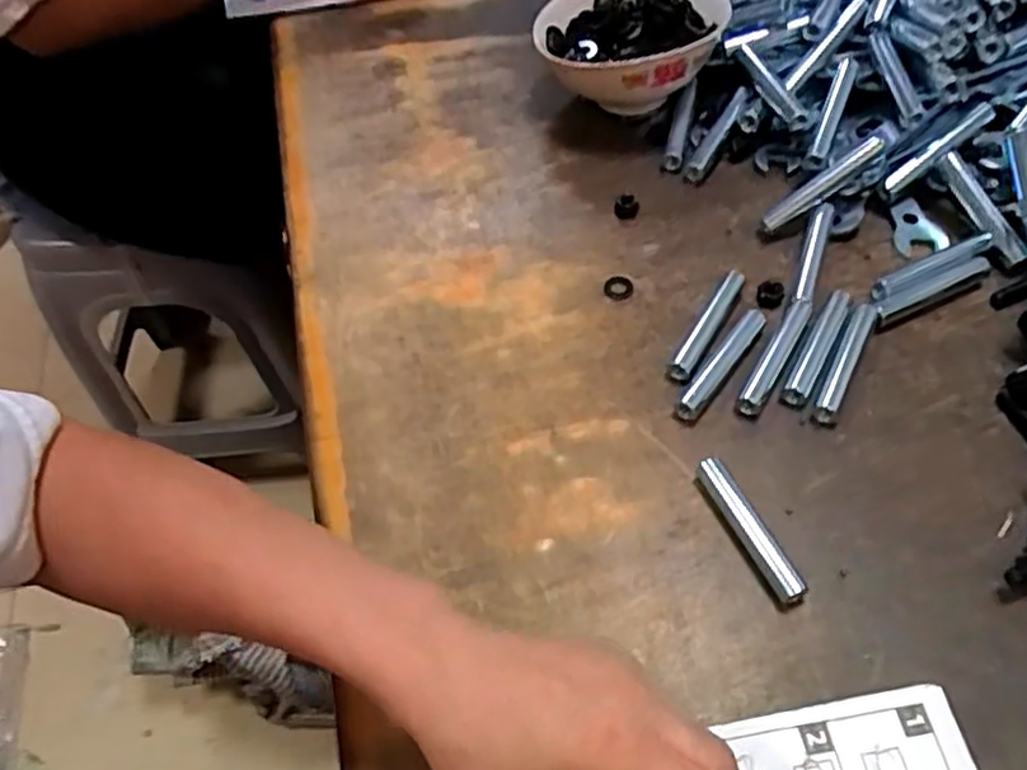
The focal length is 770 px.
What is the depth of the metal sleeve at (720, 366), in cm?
46.2
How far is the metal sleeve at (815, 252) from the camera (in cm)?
50.4
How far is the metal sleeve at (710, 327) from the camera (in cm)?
47.9
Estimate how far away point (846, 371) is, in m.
0.456
